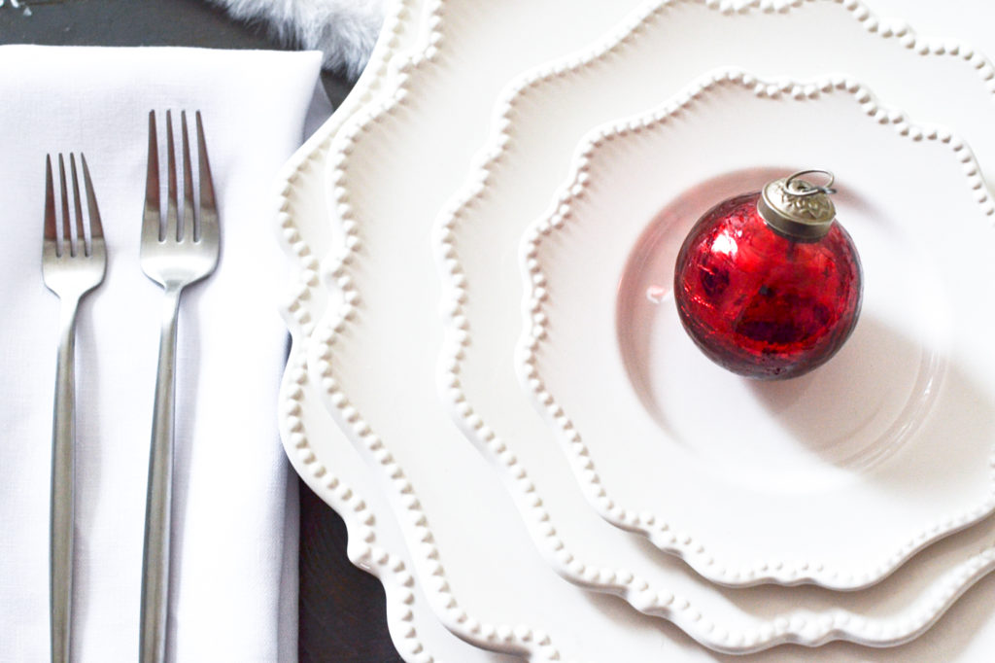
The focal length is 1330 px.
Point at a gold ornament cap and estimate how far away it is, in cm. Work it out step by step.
Position in the image: (798, 206)
Edges: (756, 206), (835, 206)
Size in the image = 835 - 756 = 79 px
True size: about 2.3 cm
Depth = focal length * true size / size in the image = 1330 * 2.3 / 79 = 38.7 cm
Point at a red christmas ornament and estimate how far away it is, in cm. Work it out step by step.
Position in the image: (770, 280)
Edges: (739, 373), (806, 170)
Size in the image = sqrt((806 - 739)^2 + (373 - 170)^2) = 214 px
True size: about 6.6 cm
Depth = focal length * true size / size in the image = 1330 * 6.6 / 214 = 41.0 cm
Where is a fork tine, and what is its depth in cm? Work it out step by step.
Position in the image: (152, 188)
Edges: (150, 242), (154, 111)
Size in the image = sqrt((154 - 150)^2 + (242 - 111)^2) = 131 px
True size: about 4.9 cm
Depth = focal length * true size / size in the image = 1330 * 4.9 / 131 = 49.7 cm
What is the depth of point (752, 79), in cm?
44.0
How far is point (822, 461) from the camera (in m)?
0.440
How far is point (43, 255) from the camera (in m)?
0.499
